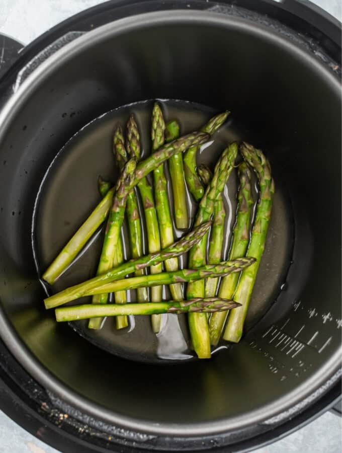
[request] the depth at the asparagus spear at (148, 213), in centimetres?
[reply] The depth of the asparagus spear at (148, 213) is 53.4 cm.
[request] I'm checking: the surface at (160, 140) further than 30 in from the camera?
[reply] No.
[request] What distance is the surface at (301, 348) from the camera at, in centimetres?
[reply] The surface at (301, 348) lies at roughly 49.0 cm from the camera.
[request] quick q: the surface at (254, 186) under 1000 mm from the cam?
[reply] Yes.
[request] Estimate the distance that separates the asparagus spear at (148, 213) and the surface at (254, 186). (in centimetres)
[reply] The Euclidean distance from the asparagus spear at (148, 213) to the surface at (254, 186) measures 9.2 cm.
